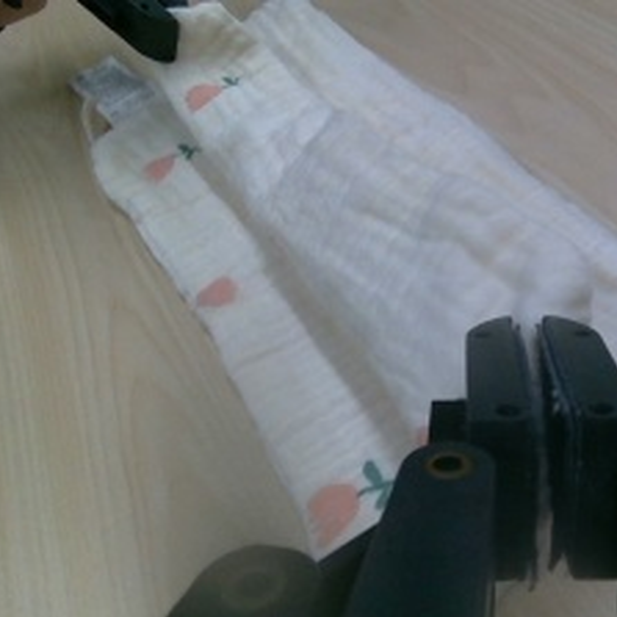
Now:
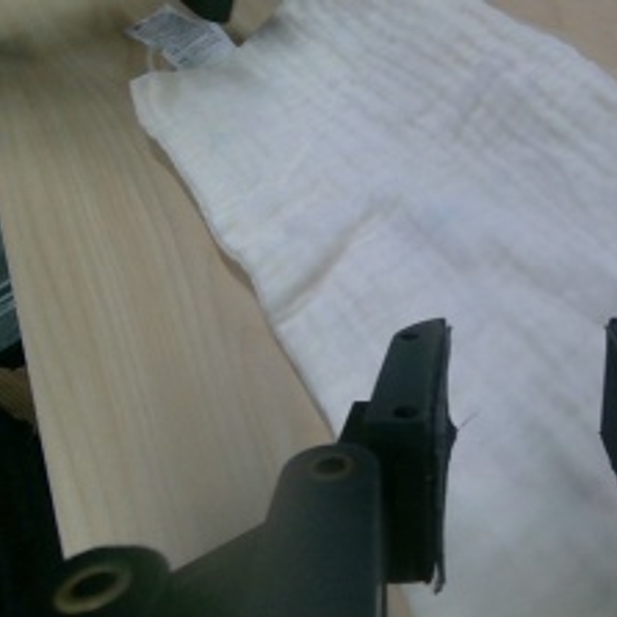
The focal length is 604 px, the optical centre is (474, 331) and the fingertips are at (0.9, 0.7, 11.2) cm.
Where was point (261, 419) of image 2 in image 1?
[141, 476]
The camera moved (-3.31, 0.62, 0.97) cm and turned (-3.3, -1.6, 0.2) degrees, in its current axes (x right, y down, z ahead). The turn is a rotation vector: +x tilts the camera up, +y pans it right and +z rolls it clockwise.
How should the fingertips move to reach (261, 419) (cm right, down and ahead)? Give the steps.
Match in image 1: (141, 476)
Lens distortion: small
Corrected for the turn = (141, 476) rotated by (3.3, 1.6, -0.2) degrees = (167, 439)
Parallax in x = 167 - 261 = -94 px
Pixels from centre = 167 - 474 = -307 px
Depth = (focal length × move right - pixels from centre × move ahead) / parallax = (604 × (-3.31) - (-307) × 0.97) / (-94) = (-1999.24 - (-297.79)) / (-94) = -1701.45 / (-94) = 18.1 cm
Right of the camera = (x - centre x) × depth / focal length = (261 - 474) × 18.1 / 604 = -6.4 cm
Down from the camera = (y - centre y) × depth / focal length = (419 - 331) × 18.1 / 604 = 2.6 cm
From the fingertips = (right, down, depth) - fingertips = (-6.4, 2.6, 18.1) - (0.9, 0.7, 11.2) = (-7.3, 1.9, 6.9) cm
Between the fingers? no
